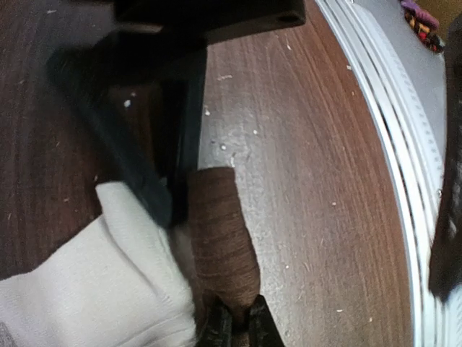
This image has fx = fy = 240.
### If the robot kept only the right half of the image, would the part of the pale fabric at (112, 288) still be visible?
no

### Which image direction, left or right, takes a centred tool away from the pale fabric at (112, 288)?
right

